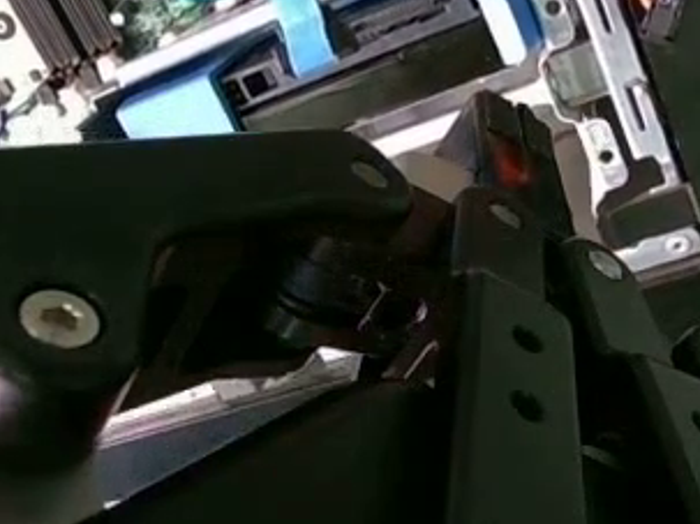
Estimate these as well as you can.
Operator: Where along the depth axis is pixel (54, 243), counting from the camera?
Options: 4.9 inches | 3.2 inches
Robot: 3.2 inches
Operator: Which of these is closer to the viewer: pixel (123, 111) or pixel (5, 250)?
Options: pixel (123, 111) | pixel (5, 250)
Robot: pixel (5, 250)
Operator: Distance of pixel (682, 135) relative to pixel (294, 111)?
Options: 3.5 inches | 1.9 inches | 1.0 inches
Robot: 3.5 inches
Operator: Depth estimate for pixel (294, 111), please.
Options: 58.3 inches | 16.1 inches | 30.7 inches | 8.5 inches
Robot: 8.5 inches
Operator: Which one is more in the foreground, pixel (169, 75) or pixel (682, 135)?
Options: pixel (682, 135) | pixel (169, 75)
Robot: pixel (682, 135)
